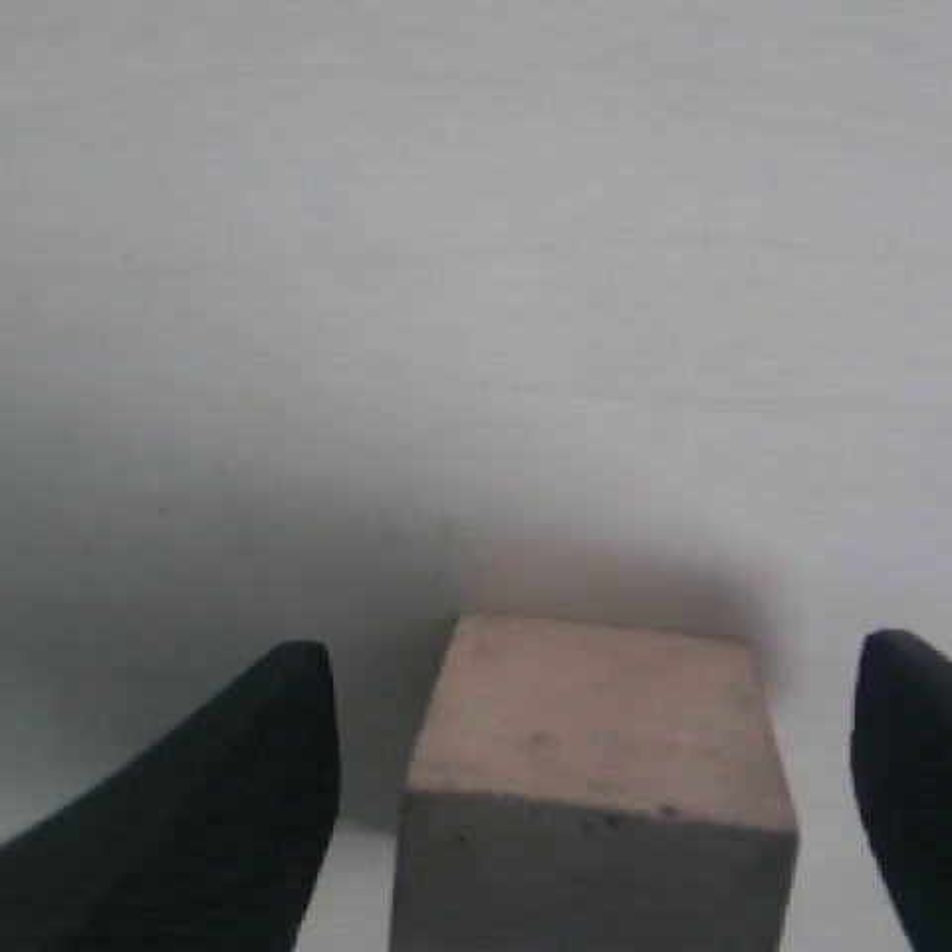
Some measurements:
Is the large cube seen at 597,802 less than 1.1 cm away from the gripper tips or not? no
